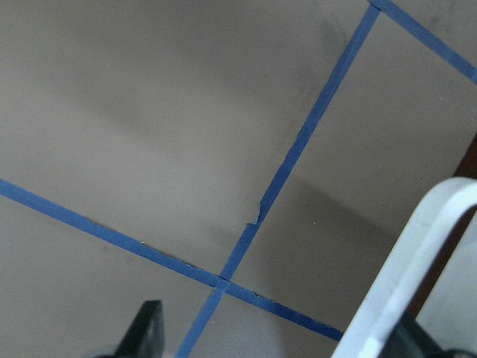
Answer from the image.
<question>What is the lateral distance, with direction, from the gripper tips to the handle at pixel column 402, row 283? Roughly is fine.</question>
<answer>I'd say 0.05 m to the right.</answer>
<question>How much distance separates the camera from the handle at pixel column 402, row 283? Roughly is fine.</question>
<answer>Maybe 0.14 m.</answer>
